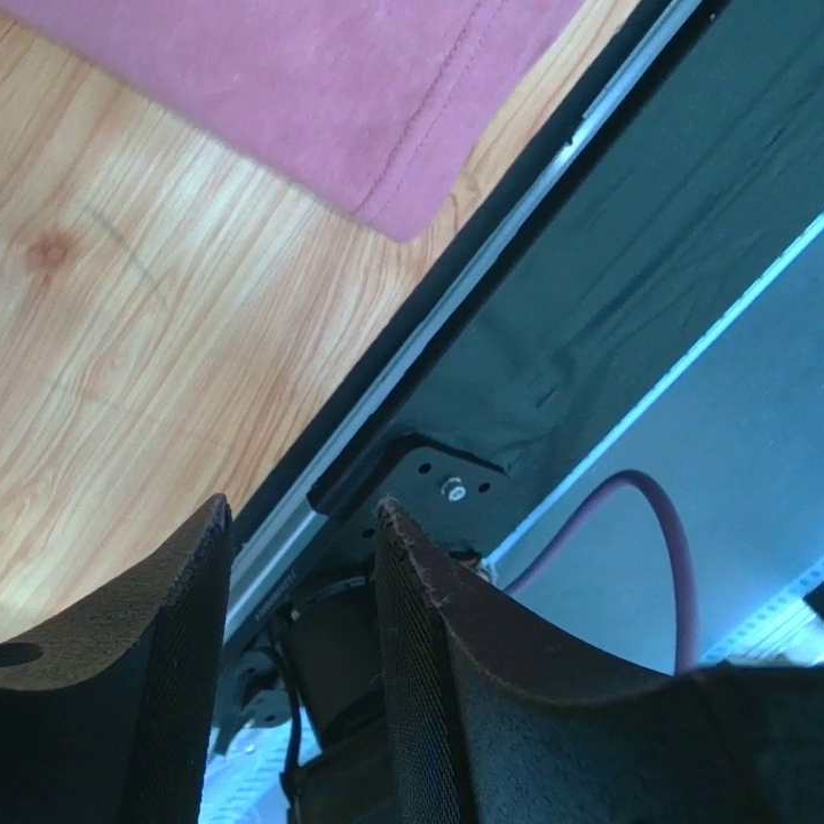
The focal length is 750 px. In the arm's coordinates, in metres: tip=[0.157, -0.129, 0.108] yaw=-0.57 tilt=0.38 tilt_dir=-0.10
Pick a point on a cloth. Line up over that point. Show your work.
Cloth: at (354, 89)
Where the gripper would land: (188, 266)
Error right in the picture ≈ 0.046 m
Error up in the picture ≈ 0.051 m
Picture right, in the arm's axes = (cos(yaw), sin(yaw)) = (cos(-0.57), sin(-0.57)) = (0.842, -0.540)
Picture up, in the arm's axes = (-sin(yaw), cos(yaw)) = (0.540, 0.842)
Move = error right · picture right + error up · picture up = 0.046 · (0.842, -0.540) + 0.051 · (0.540, 0.842) = (0.066, 0.018) m
Target = tip + move = (0.157, -0.129) + (0.066, 0.018) = (0.223, -0.111) m
Distance to move = √(0.066² + 0.018²) = 0.068 m
Lined up to begin with (within 0.02 m)? 0.068 ≥ 0.02, so no
